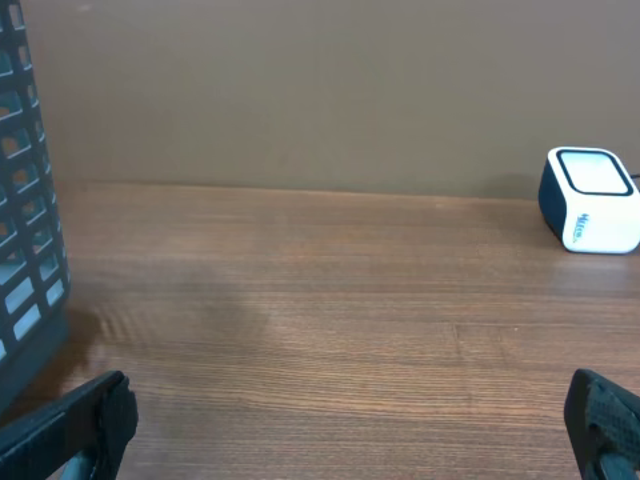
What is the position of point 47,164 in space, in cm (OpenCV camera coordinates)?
(-19.3, -5.3, 32.0)

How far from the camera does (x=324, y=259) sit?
1.547 ft

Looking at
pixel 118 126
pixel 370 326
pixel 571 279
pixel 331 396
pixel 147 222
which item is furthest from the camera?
pixel 118 126

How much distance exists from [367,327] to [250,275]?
13.9cm

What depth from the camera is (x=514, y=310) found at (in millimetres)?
388

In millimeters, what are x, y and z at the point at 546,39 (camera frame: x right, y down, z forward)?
(280, -249, 515)

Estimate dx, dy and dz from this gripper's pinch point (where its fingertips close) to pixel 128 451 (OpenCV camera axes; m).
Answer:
(-0.126, 0.099, 0.183)

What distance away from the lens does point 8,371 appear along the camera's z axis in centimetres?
30.2

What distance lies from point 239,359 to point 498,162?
17.83 inches

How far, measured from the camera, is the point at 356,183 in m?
0.640

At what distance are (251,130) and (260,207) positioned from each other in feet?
0.387

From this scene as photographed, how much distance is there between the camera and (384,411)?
0.297 meters

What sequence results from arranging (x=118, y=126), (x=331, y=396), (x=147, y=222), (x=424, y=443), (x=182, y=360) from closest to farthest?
1. (x=424, y=443)
2. (x=331, y=396)
3. (x=182, y=360)
4. (x=147, y=222)
5. (x=118, y=126)

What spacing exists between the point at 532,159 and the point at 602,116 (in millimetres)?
101

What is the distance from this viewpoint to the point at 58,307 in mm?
343

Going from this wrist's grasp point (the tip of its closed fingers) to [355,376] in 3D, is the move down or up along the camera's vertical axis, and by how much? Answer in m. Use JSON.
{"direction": "down", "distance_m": 0.069}

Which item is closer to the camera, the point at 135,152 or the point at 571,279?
the point at 571,279

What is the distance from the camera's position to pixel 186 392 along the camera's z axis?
1.042ft

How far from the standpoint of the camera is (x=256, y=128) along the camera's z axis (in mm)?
618

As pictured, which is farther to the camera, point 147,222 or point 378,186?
point 378,186

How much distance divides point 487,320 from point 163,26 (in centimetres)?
52.4

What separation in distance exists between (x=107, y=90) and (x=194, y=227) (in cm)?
24.6

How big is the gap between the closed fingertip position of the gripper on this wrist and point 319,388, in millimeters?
234

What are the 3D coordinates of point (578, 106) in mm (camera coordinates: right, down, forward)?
(342, -178, 547)

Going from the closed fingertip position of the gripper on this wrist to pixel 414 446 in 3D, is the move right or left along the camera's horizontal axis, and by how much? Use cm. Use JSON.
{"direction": "right", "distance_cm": 5.4}

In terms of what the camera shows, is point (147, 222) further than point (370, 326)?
Yes

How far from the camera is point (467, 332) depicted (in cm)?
36.3
